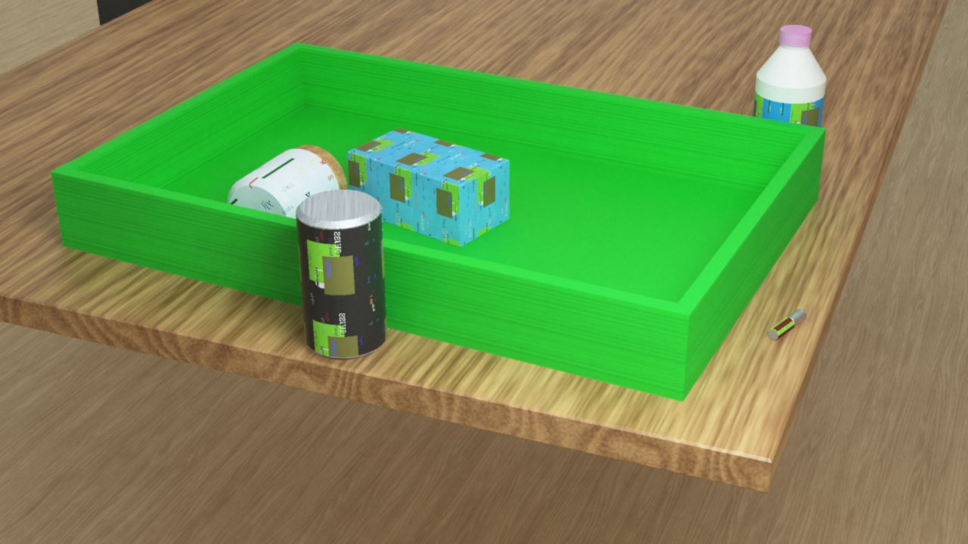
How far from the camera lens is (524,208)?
134.2 centimetres

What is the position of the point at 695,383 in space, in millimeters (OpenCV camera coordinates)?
(162, 86, 1068)

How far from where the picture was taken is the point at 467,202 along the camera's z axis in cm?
125.6

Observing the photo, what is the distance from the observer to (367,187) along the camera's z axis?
1.31m

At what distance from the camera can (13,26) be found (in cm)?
391.0

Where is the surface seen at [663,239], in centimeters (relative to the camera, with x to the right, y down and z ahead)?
(16.5, -3.0, 128.1)

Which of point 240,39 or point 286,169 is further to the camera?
point 240,39

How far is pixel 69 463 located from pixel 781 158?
1214 millimetres

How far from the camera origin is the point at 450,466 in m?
2.04

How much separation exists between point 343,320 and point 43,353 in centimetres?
140.8

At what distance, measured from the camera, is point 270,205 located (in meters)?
1.22

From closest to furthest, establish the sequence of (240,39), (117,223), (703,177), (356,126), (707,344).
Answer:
(707,344), (117,223), (703,177), (356,126), (240,39)

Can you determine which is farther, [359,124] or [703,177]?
[359,124]

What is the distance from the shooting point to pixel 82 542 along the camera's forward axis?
1894 millimetres

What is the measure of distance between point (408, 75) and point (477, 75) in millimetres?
82

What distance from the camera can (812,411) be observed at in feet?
7.11

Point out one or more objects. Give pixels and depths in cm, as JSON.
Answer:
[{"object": "can", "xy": [342, 273], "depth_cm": 106.1}]

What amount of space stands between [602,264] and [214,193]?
15.88 inches
